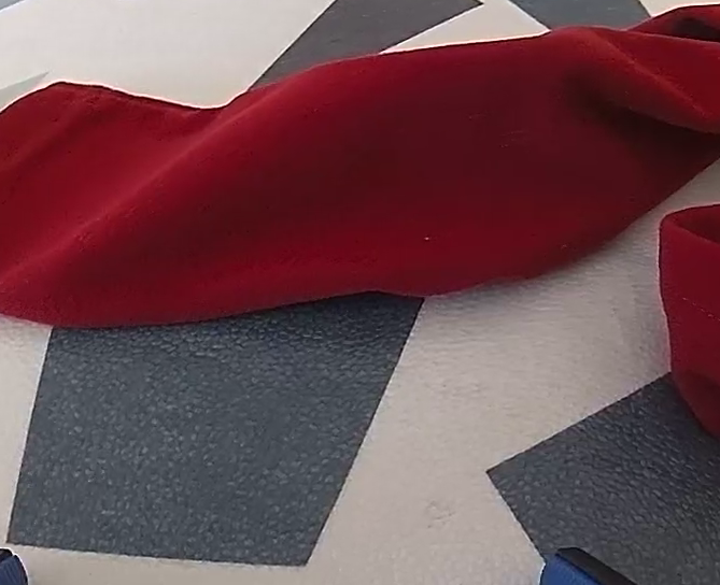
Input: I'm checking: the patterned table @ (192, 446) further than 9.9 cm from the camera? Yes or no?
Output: Yes
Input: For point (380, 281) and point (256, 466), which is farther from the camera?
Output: Point (380, 281) is further away.
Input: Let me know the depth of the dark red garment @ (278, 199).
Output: Estimated at 18.6 cm.
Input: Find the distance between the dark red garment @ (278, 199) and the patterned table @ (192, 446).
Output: 6.0 cm or so.
